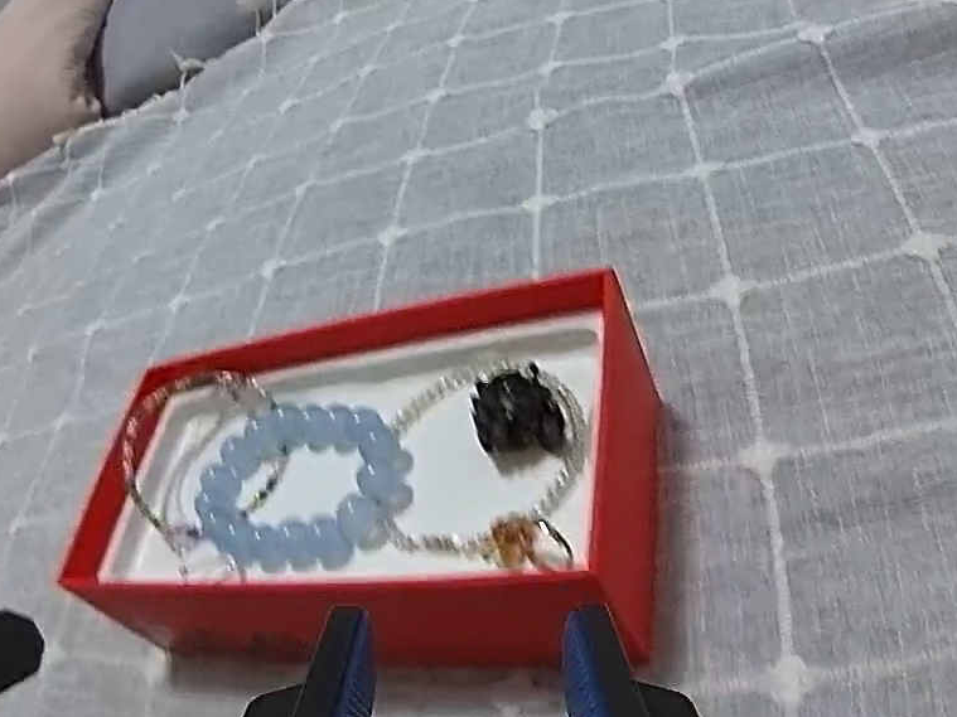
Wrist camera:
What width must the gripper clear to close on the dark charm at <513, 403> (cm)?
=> Approx. 2 cm
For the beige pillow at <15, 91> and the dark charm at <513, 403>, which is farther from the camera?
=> The beige pillow
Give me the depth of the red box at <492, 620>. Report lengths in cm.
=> Approx. 18 cm
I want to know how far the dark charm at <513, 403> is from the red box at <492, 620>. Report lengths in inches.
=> Approx. 2 in
